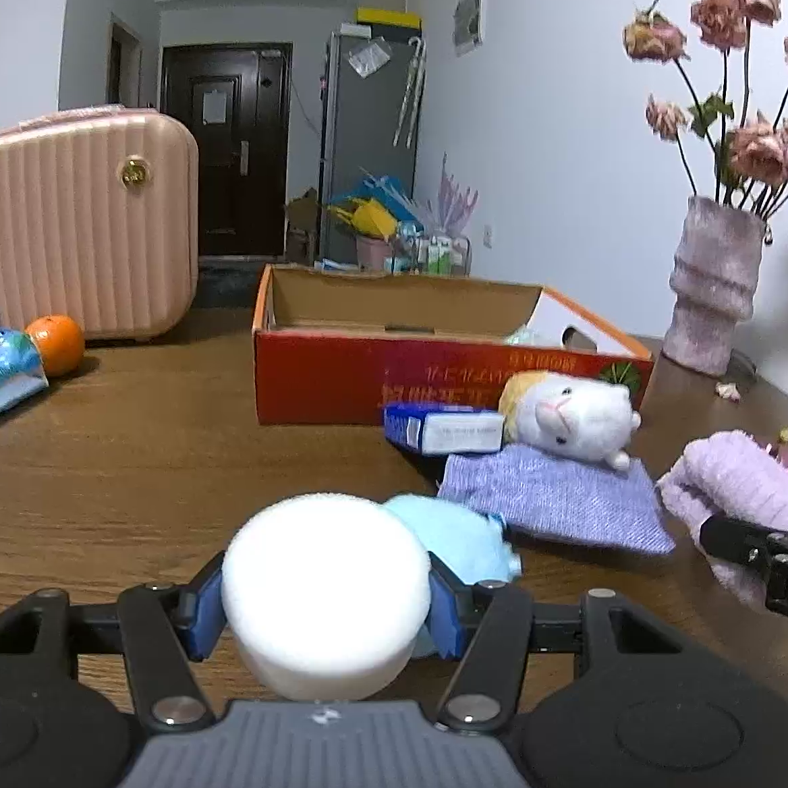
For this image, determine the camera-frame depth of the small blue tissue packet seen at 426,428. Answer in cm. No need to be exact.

28 cm

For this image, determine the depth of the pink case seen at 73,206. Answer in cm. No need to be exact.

40 cm

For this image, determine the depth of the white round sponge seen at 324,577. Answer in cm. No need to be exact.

12 cm

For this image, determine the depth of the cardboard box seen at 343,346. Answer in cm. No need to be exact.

33 cm

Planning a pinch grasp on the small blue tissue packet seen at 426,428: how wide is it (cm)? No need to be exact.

3 cm

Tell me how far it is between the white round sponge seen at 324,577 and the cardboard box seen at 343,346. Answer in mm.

235 mm

